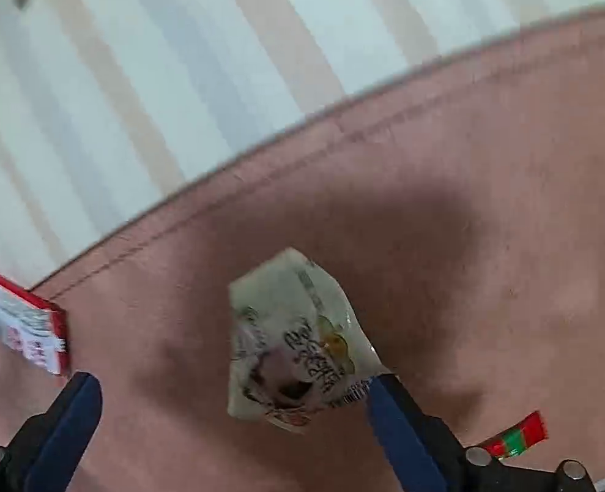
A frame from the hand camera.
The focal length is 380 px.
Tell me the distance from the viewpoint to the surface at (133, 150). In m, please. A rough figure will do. 0.13 m
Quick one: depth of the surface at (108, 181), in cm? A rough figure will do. 13 cm
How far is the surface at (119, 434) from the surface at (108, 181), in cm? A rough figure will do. 17 cm
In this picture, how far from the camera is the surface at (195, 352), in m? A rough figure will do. 0.16 m
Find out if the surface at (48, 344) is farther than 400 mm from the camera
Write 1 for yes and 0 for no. 0
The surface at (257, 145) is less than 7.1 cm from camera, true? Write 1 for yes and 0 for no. 0
